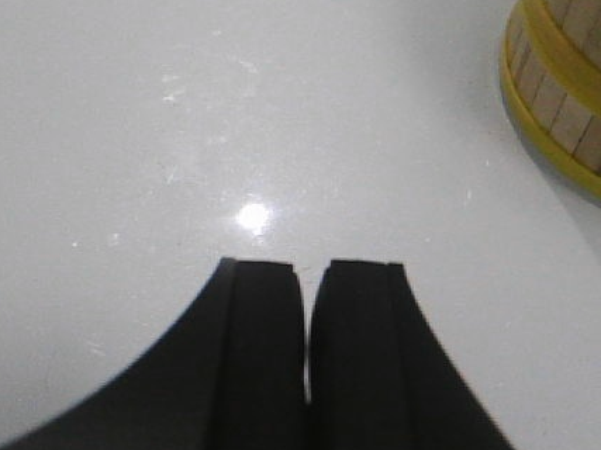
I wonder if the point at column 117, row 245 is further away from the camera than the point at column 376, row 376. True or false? true
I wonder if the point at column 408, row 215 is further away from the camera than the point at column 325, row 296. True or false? true
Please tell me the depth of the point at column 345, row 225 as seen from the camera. 36.8 cm
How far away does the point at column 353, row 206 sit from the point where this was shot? 37.4 cm
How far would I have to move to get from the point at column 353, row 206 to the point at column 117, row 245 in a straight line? 12.6 cm
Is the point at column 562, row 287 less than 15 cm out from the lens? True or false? false
